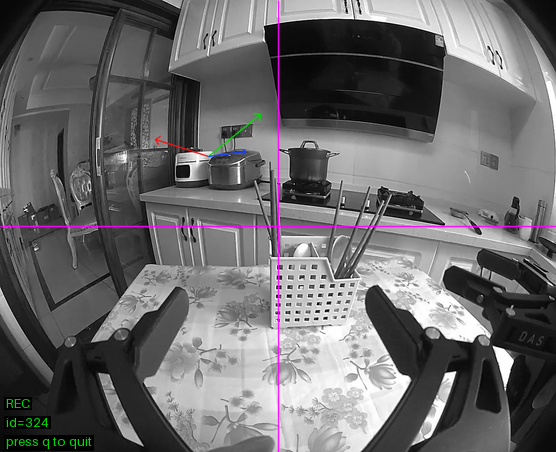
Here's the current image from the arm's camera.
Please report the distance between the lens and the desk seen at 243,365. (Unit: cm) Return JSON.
{"estimate_cm": 27.4}
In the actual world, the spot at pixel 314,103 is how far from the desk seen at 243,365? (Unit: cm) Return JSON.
{"estimate_cm": 118.7}
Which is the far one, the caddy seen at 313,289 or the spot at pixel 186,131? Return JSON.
{"estimate": "spot at pixel 186,131"}
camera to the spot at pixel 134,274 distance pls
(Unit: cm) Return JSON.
{"estimate_cm": 128.6}
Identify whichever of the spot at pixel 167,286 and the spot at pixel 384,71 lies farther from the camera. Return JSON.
{"estimate": "spot at pixel 384,71"}
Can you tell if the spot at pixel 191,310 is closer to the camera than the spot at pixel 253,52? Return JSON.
{"estimate": true}
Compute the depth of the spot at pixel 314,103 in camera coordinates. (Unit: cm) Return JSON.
{"estimate_cm": 101.8}
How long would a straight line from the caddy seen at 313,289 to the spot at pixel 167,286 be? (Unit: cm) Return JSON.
{"estimate_cm": 34.5}
